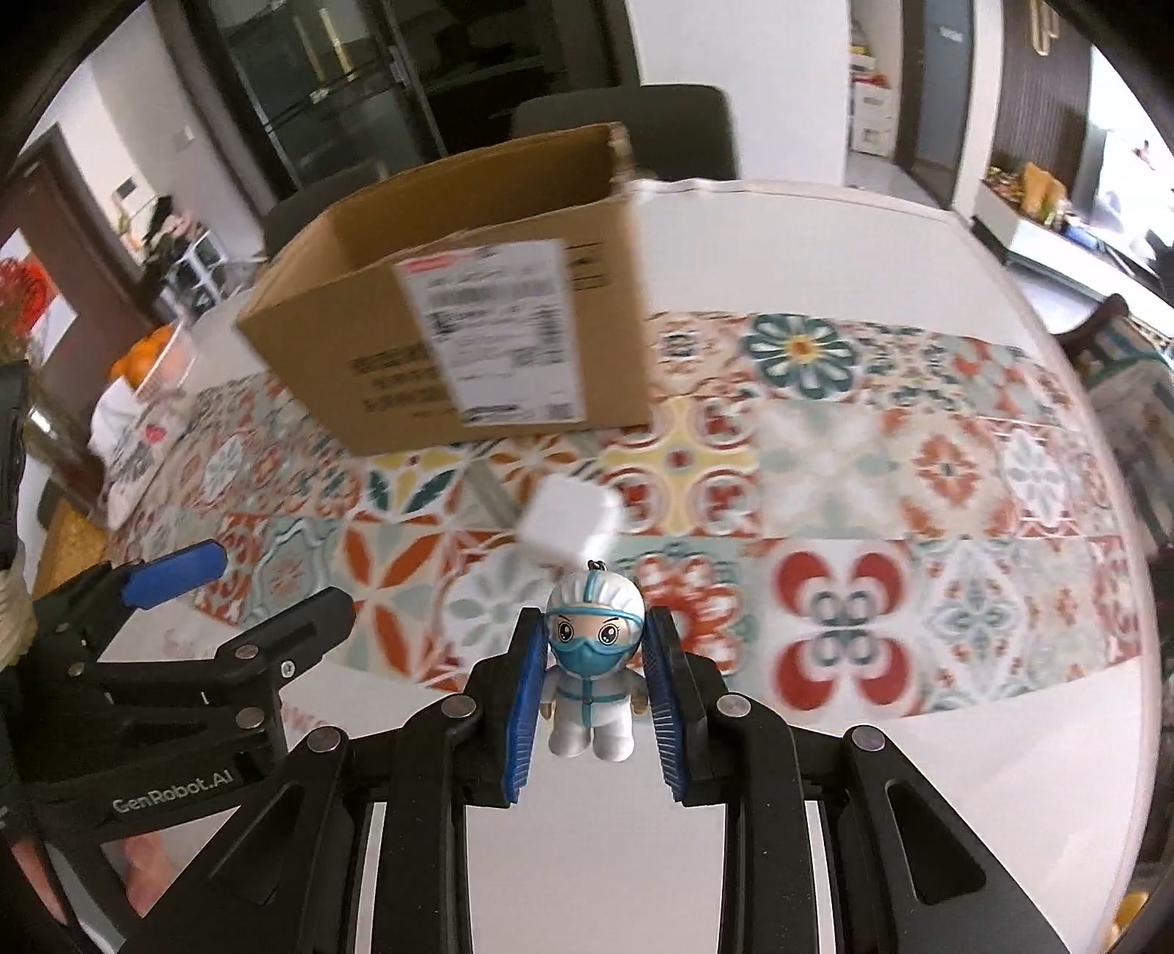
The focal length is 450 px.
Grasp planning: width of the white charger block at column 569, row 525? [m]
0.048 meters.
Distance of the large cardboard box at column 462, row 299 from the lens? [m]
0.189 meters.
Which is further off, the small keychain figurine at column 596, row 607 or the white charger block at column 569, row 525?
The white charger block.
